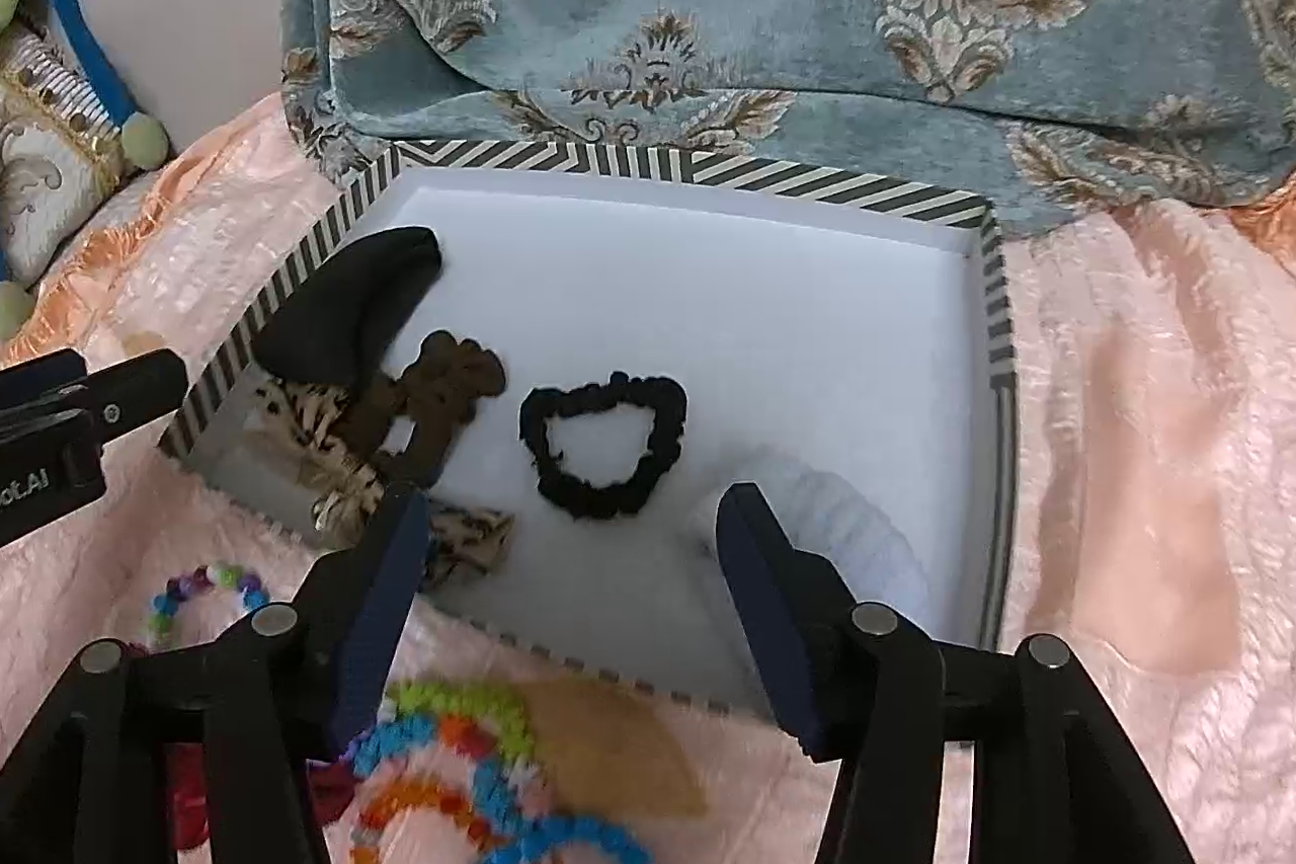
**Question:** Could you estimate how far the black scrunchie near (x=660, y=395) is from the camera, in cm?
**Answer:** 23.1 cm

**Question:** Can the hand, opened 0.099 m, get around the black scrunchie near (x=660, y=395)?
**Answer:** yes

